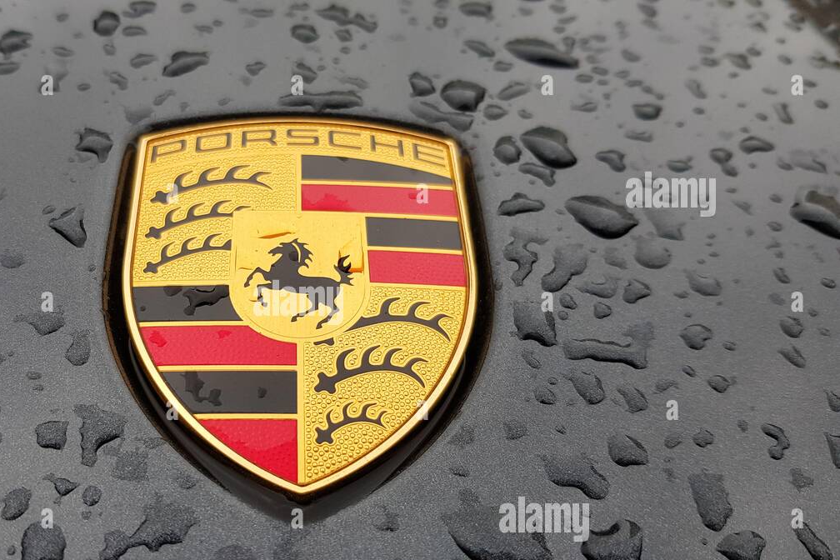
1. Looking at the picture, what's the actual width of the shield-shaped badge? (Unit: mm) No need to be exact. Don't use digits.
fifty-four millimetres
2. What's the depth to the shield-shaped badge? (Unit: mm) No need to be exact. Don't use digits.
one hundred forty-seven millimetres
